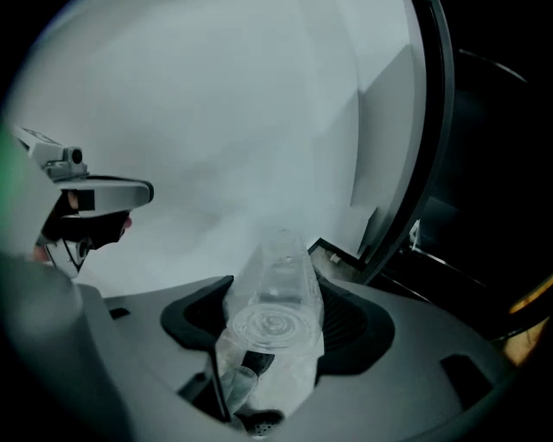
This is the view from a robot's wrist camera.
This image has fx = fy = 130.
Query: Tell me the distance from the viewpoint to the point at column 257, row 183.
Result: about 0.381 meters
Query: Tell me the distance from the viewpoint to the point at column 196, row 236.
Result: about 0.323 meters
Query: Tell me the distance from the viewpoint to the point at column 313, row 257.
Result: about 0.833 meters
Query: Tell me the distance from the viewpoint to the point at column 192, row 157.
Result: about 0.244 meters
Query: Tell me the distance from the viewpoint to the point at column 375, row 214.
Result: about 0.542 meters
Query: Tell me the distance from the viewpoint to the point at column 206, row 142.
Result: about 0.250 meters
